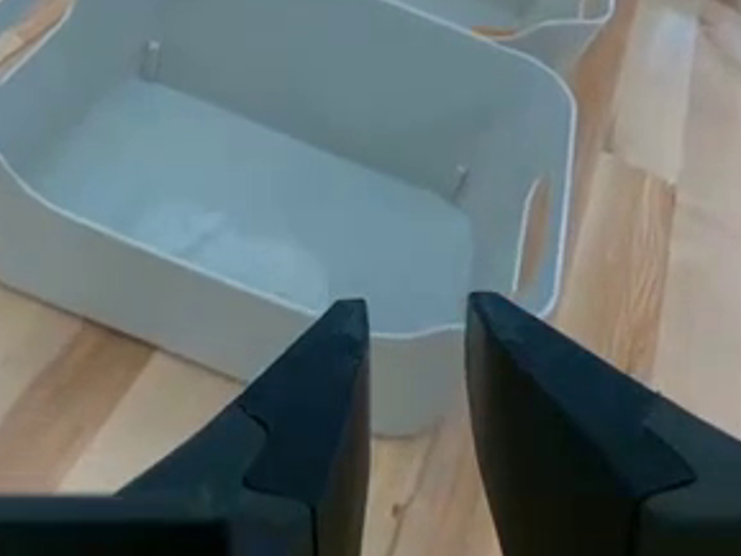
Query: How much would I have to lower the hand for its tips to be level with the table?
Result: around 16.6 cm
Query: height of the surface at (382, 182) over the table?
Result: around 0.0 cm
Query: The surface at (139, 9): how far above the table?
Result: around 3.9 cm
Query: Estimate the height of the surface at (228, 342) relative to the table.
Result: around 2.1 cm
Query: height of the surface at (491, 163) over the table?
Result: around 2.8 cm
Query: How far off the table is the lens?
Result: around 25.2 cm
